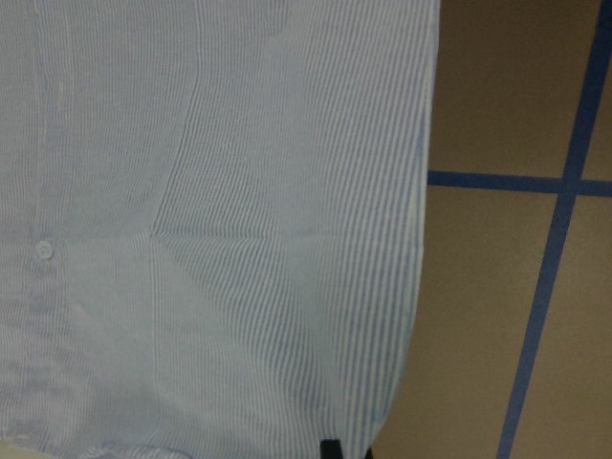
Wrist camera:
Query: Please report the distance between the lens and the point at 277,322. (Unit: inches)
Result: Around 8.6 in.
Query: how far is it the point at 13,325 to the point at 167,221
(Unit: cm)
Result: About 13.0 cm, straight-line.
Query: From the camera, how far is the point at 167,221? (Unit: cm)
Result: 25.3 cm.
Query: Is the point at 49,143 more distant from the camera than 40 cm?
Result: no
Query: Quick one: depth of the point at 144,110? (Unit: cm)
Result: Maybe 25.8 cm.
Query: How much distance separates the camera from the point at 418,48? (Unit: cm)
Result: Looks like 20.3 cm.
